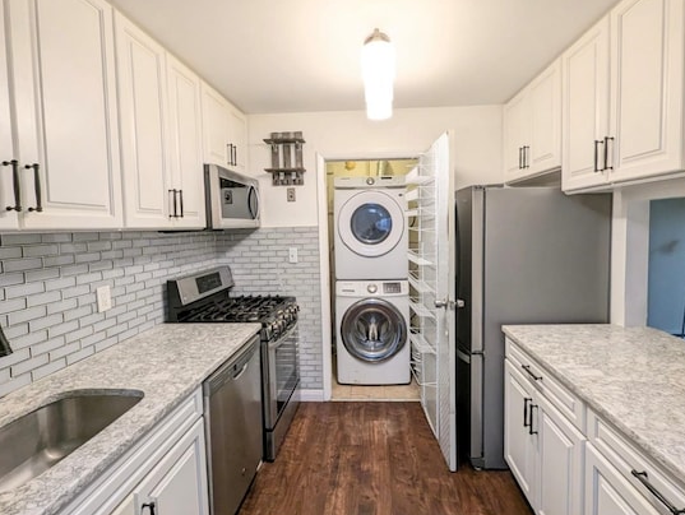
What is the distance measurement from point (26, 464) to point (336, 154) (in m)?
2.53

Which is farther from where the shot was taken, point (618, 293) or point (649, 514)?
point (618, 293)

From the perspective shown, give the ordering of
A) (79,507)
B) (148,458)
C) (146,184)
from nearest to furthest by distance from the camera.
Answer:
(79,507) < (148,458) < (146,184)

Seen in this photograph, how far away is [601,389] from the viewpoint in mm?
1324

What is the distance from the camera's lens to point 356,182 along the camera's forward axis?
11.4 feet

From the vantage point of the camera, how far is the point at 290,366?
291 centimetres

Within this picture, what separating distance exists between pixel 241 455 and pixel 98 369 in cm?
83

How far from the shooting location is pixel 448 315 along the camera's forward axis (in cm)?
221

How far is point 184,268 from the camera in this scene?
2.66 metres

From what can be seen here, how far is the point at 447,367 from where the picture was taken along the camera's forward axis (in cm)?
234

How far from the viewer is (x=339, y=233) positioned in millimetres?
3496

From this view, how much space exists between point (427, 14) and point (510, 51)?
0.65m

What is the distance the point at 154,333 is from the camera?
215 cm

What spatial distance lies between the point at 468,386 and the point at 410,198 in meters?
1.53

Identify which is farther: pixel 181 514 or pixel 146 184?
pixel 146 184

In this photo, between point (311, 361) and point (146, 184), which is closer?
point (146, 184)

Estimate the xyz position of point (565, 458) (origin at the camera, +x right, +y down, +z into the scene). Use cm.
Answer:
(87, 78, 151)

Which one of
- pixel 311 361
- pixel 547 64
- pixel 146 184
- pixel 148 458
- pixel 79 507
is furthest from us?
pixel 311 361

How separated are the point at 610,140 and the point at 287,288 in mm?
2396

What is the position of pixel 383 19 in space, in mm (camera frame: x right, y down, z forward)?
(182, -1051, 1674)

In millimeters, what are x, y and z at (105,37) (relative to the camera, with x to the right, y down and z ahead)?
(-910, -848, 1503)

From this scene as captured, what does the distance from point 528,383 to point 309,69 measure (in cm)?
205

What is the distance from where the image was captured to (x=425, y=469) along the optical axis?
2.36 m
